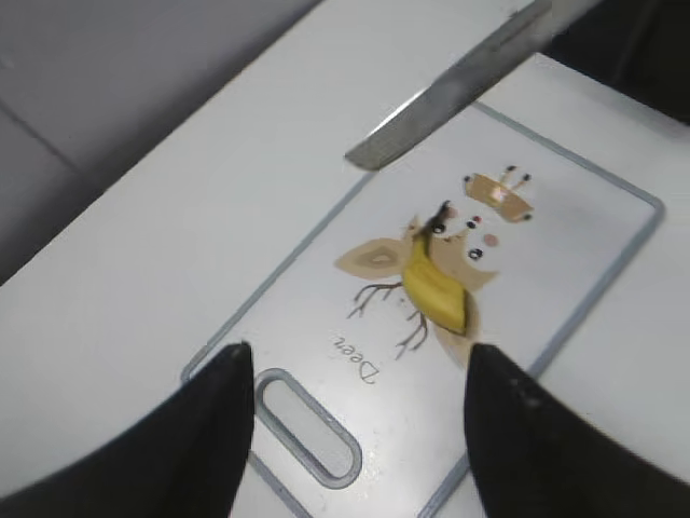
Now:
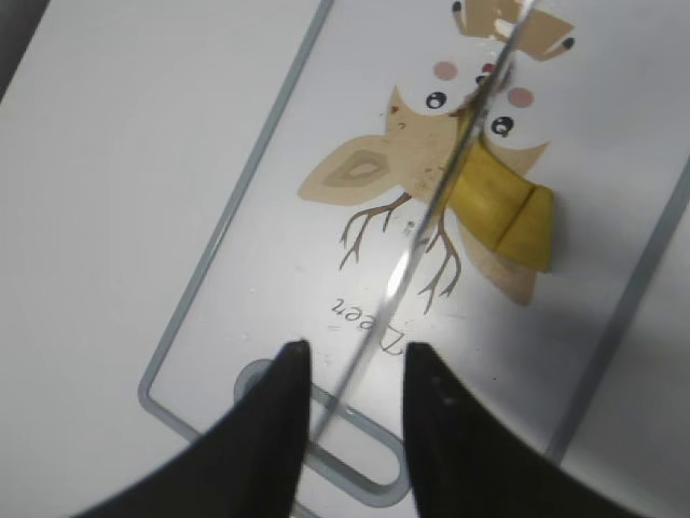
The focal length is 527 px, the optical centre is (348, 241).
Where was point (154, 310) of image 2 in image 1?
[212, 315]
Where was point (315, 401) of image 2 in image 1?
[305, 404]
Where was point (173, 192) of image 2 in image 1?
[250, 242]
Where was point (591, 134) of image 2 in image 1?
[529, 274]
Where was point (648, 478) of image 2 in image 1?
hidden
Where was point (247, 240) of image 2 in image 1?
[291, 284]
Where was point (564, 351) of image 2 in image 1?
hidden
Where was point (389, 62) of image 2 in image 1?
[415, 198]
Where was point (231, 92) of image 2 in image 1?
[309, 189]
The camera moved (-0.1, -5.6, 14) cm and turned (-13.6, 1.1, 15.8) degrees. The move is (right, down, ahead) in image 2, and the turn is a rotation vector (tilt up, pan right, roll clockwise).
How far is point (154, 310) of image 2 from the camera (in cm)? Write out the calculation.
Match in image 1: (212, 315)
Lens distortion: small
With the camera's turn undone = (212, 315) rotated by (13.6, -1.1, -15.8) degrees = (211, 226)
Parallax in y = 226 - 310 = -84 px
Pixels from centre = 226 - 241 = -15 px
Depth = (focal length · move down - pixels from centre · move ahead) / parallax = (527 · (-5.6) - (-15) · 14) / (-84) = (-2951.2 - (-210)) / (-84) = -2741.2 / (-84) = 32.6 cm
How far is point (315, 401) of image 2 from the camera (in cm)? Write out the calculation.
Match in image 1: (305, 404)
Lens distortion: small
With the camera's turn undone = (305, 404) rotated by (13.6, -1.1, -15.8) degrees = (324, 282)
Parallax in y = 282 - 401 = -119 px
Pixels from centre = 282 - 241 = 41 px
Depth = (focal length · move down - pixels from centre · move ahead) / parallax = (527 · (-5.6) - 41 · 14) / (-119) = (-2951.2 - 574) / (-119) = -3525.2 / (-119) = 29.6 cm
